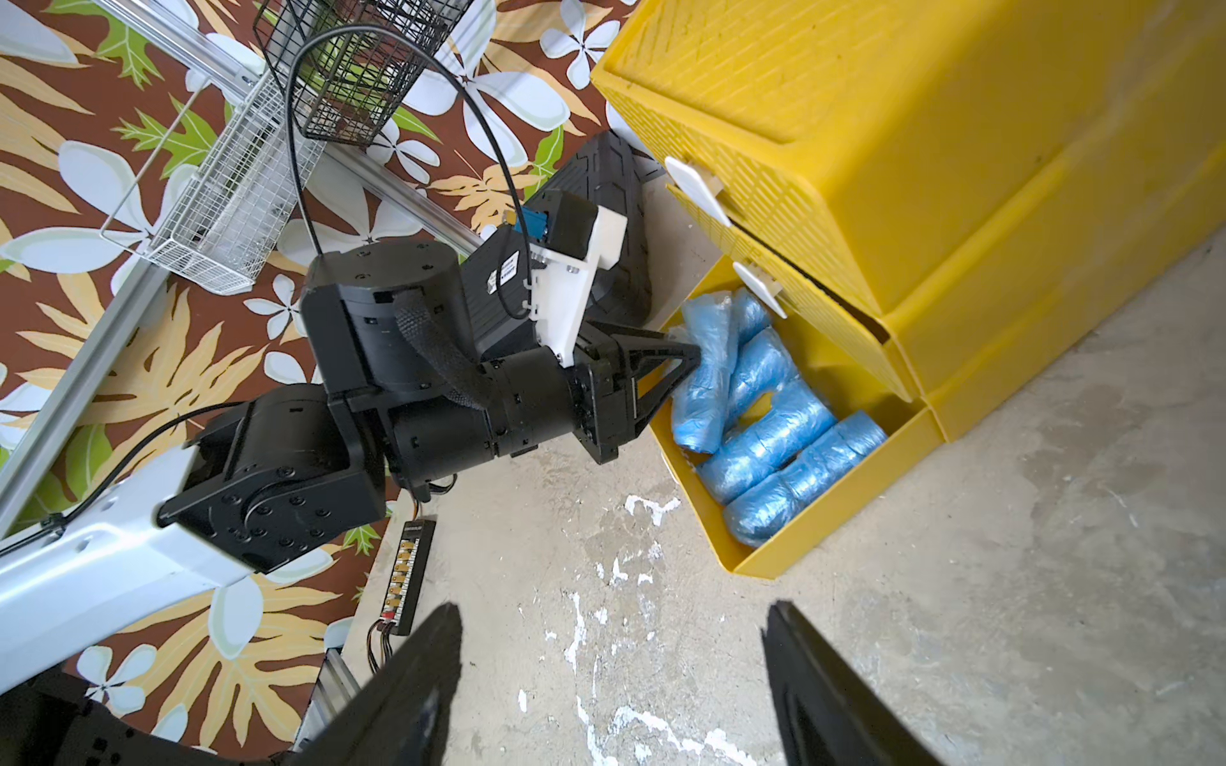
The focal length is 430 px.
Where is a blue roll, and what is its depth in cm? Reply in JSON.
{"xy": [751, 456], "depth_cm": 29.8}
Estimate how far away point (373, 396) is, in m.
0.212
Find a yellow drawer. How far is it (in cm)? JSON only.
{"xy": [870, 118], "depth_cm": 10.5}
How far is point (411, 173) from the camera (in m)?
0.767
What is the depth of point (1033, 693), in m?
0.200
